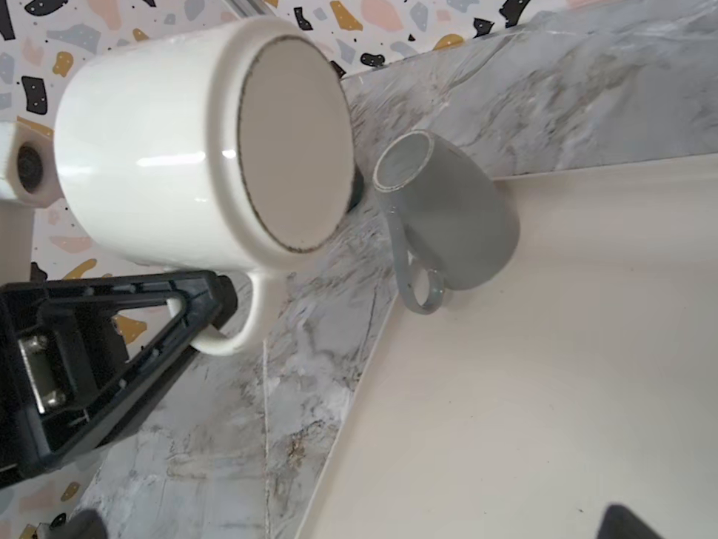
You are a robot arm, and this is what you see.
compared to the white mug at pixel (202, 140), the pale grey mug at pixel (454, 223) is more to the right in this shot.
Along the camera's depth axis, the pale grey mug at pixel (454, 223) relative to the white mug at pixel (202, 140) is farther.
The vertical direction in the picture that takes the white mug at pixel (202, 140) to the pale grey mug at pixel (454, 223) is down.
